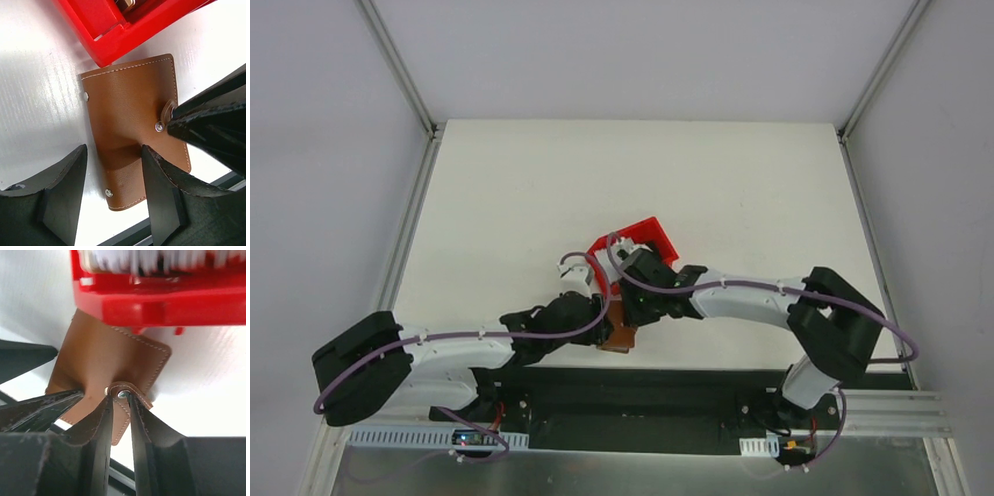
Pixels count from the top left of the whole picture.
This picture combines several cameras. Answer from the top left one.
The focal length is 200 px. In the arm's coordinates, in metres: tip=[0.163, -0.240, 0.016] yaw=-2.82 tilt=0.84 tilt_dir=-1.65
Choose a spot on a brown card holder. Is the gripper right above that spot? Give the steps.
Brown card holder: pixel (129, 110)
Going straight down, the gripper lands at: (113, 149)
Error right in the image ≈ 0.011 m
Error up in the image ≈ 0.029 m
Image right, in the arm's axes = (cos(yaw), sin(yaw)) = (cos(-2.82), sin(-2.82)) = (-0.949, -0.316)
Image up, in the arm's axes = (-sin(yaw), cos(yaw)) = (0.316, -0.949)
Move = error right × image right + error up × image up = 0.011 × (-0.949, -0.316) + 0.029 × (0.316, -0.949) = (-0.001, -0.031) m
New position = tip + move = (0.163, -0.240) + (-0.001, -0.031) = (0.162, -0.271) m
Distance to move = √((-0.001)² + (-0.031)²) = 0.031 m
Lined up (within 0.02 m)? 0.031 ≥ 0.02, so no
